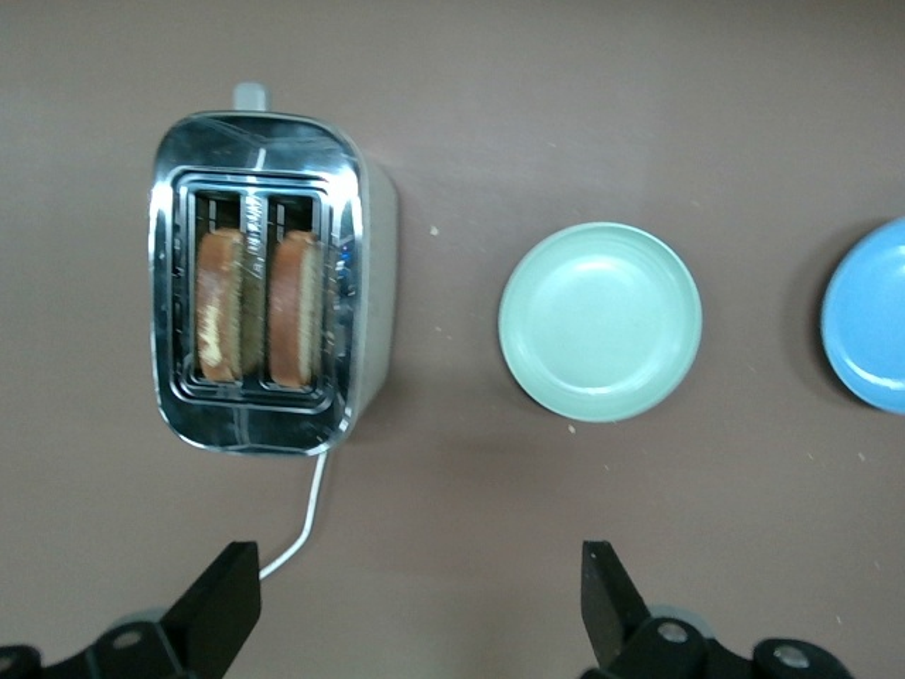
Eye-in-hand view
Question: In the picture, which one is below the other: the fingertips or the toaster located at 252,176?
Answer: the fingertips

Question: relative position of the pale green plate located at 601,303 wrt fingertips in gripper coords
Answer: right: 15.6 cm / up: 7.1 cm / forward: 39.9 cm

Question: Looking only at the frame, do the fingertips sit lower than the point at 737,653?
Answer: no

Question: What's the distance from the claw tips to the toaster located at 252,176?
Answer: ~30.4 cm

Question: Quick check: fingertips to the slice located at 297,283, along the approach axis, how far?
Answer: ~19.5 cm

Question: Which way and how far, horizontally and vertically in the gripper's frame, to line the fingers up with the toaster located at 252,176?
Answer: left: 13.0 cm / up: 16.0 cm

